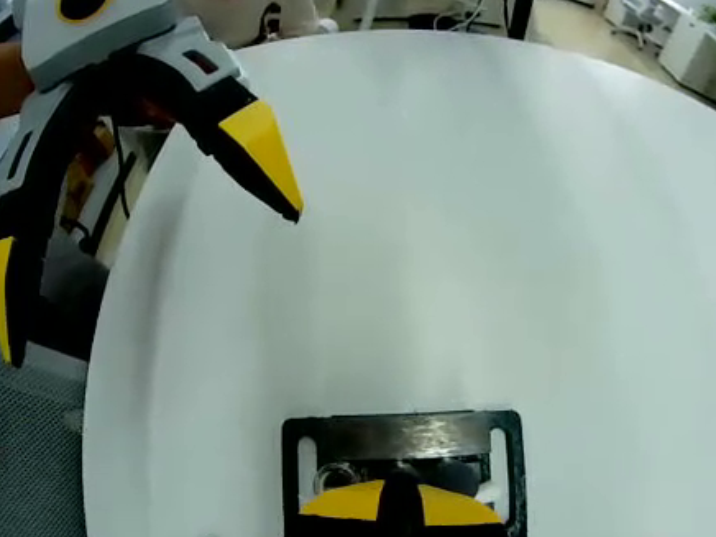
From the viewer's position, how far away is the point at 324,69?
375 mm

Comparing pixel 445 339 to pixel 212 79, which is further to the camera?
pixel 445 339

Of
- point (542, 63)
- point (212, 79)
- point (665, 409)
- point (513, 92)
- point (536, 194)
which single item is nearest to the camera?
point (212, 79)

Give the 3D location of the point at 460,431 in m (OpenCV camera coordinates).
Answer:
(0.046, 0.073, 0.140)

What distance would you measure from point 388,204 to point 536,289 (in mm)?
124

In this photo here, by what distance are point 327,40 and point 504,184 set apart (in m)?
0.349

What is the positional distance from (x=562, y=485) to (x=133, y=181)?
6.065 feet

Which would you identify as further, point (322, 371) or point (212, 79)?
point (322, 371)

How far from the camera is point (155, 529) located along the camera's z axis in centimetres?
15.8

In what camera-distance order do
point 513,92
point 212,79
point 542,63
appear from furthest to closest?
point 542,63 > point 513,92 > point 212,79

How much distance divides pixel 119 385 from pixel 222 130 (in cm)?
21.3

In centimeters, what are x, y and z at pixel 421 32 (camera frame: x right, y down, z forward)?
(8.1, -35.3, 42.3)

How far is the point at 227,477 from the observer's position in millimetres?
176

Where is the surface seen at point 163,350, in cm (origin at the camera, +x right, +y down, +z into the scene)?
(-14.3, 5.4, 22.1)

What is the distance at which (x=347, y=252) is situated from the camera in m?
0.243

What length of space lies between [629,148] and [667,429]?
11.71 inches

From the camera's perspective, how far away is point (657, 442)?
15.1 centimetres

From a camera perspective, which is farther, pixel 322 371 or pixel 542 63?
pixel 542 63

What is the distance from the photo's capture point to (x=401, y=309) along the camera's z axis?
0.219 m

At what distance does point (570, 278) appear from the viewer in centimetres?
21.8

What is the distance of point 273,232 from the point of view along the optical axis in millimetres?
258

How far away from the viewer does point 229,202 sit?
279mm

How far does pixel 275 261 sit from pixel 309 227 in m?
0.036
